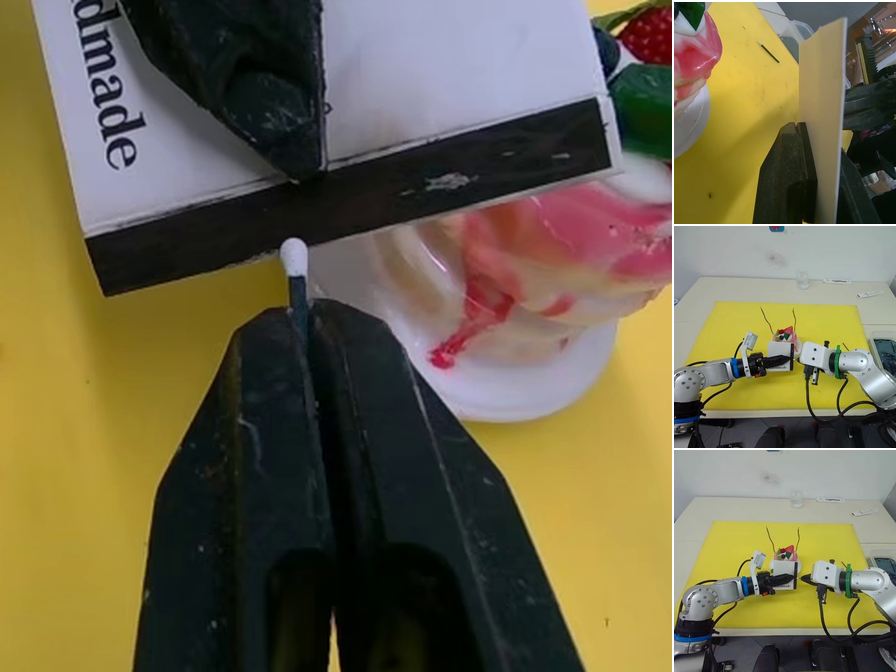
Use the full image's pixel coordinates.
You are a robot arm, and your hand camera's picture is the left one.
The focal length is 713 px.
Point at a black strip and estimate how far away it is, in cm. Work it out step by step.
Position in the image: (370, 198)
Endpoints: (95, 270), (603, 132)
Size in pixels = sqrt((603 - 95)^2 + (270 - 132)^2) = 526 px
True size: about 8.3 cm
Depth = focal length * true size / size in pixels = 713 * 8.3 / 526 = 11.3 cm
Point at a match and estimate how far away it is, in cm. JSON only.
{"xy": [295, 275], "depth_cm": 10.8}
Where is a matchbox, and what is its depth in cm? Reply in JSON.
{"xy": [443, 16], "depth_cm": 10.8}
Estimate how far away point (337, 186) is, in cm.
11.0
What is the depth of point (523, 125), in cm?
10.6
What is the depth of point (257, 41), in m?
0.106
